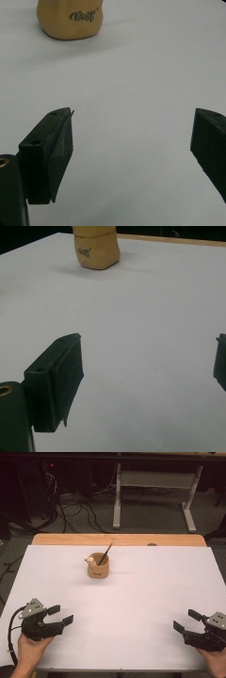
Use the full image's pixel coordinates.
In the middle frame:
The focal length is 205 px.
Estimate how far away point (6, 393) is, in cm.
6.3
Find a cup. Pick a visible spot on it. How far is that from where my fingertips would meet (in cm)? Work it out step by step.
Where the fingertips would meet: pixel (146, 350), depth: about 11.2 cm
Cup: pixel (96, 248), depth: about 35.0 cm
Ahead = object depth - fingertip depth = 35.0 - 11.2 = 23.8 cm
Right of the fingertips: about -6.7 cm
Down from the fingertips: about -16.2 cm
Total distance = sqrt(ahead^2 + right^2 + down^2) = sqrt(23.8^2 + (-6.7)^2 + (-16.2)^2) = 29.6 cm
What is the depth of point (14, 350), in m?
0.230
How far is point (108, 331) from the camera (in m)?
0.236
